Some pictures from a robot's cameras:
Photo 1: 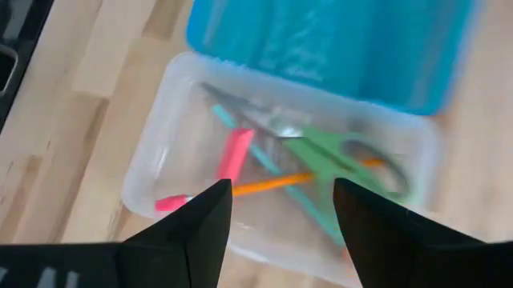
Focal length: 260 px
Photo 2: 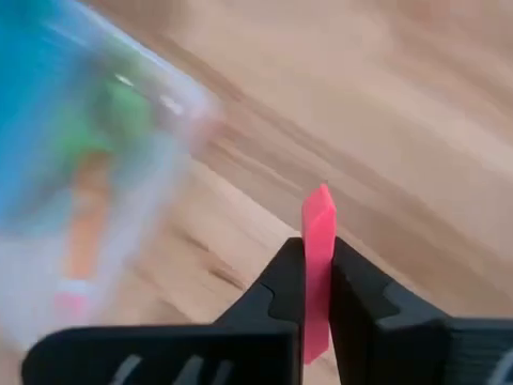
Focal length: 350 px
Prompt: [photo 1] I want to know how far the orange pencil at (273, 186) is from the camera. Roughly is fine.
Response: 0.22m

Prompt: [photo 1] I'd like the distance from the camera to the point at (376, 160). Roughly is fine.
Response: 0.22m

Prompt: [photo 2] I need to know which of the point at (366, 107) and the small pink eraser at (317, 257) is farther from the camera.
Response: The point at (366, 107)

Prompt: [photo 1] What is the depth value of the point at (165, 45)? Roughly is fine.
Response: 0.24m

